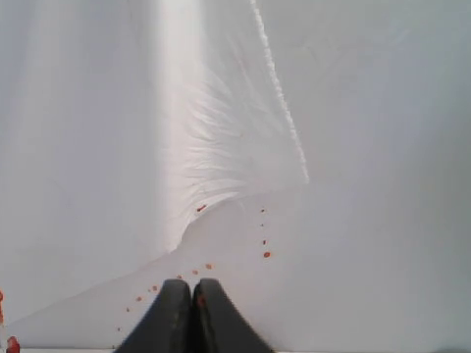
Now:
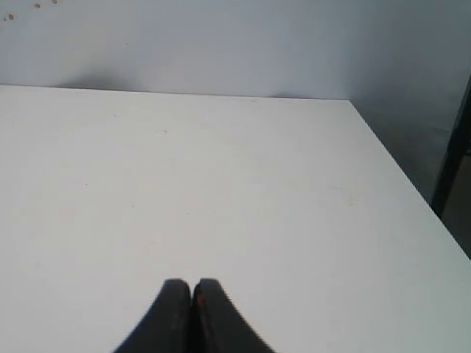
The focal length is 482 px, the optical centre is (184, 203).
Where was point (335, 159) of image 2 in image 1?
out of view
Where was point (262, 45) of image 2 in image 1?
[416, 300]
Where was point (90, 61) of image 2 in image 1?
hidden
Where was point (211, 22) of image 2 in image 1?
[355, 279]
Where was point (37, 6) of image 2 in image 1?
[180, 276]
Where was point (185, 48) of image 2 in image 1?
[329, 305]
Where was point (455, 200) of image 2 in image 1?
out of view
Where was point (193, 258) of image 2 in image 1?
out of view
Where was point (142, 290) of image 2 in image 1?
out of view
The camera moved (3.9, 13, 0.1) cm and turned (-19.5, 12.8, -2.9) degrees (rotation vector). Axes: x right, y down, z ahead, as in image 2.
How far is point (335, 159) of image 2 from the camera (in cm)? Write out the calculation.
Match in image 1: out of view, so can't triangulate
Depth ≈ 56.4 cm
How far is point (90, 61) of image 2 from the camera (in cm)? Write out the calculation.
Match in image 1: hidden, so can't triangulate
Depth ≈ 69.1 cm
